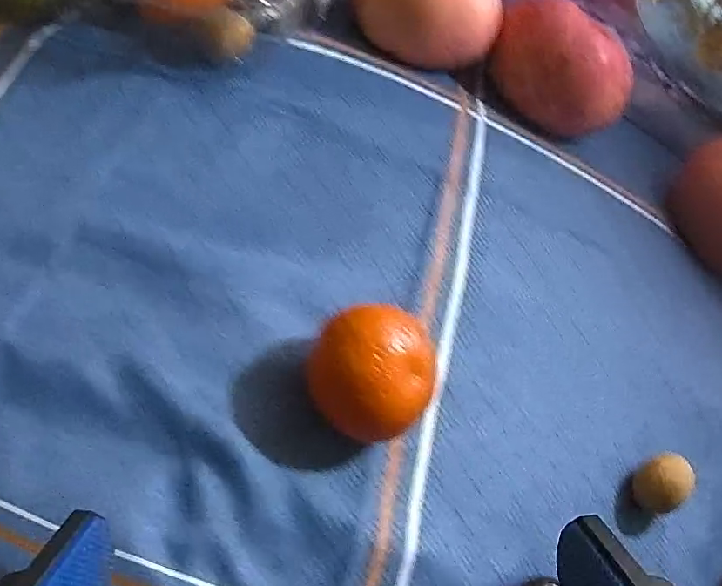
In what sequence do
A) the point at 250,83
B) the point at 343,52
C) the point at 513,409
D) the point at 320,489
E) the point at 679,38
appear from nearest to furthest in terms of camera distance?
the point at 320,489 < the point at 513,409 < the point at 250,83 < the point at 343,52 < the point at 679,38

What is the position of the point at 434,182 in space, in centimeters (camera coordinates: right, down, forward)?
(3.0, -4.5, 21.3)

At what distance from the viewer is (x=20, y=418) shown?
0.126 meters

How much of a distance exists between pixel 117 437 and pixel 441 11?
214 millimetres

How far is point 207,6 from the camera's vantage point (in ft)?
0.618

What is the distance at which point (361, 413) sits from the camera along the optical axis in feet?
0.457

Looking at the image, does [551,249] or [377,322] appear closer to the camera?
[377,322]

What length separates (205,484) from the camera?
0.137 meters

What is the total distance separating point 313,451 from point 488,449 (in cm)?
6.1

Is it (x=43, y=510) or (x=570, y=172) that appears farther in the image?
(x=570, y=172)

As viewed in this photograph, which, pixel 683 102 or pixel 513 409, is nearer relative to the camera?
pixel 513 409

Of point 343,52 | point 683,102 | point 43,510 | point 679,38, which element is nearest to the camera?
point 43,510

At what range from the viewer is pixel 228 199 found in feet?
0.587

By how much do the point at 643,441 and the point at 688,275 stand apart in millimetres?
112

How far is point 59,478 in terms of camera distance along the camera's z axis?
0.405 feet

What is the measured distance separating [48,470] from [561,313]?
0.631 ft

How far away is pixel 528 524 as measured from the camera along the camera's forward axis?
0.544ft

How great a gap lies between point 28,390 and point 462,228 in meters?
0.164

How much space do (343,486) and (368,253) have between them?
0.080 metres

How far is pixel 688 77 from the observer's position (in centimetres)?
27.6

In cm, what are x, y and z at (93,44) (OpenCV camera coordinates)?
(-11.1, -11.0, 19.2)

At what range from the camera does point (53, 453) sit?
12.6 centimetres

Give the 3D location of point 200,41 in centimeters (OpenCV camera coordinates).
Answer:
(-6.4, -10.5, 19.7)
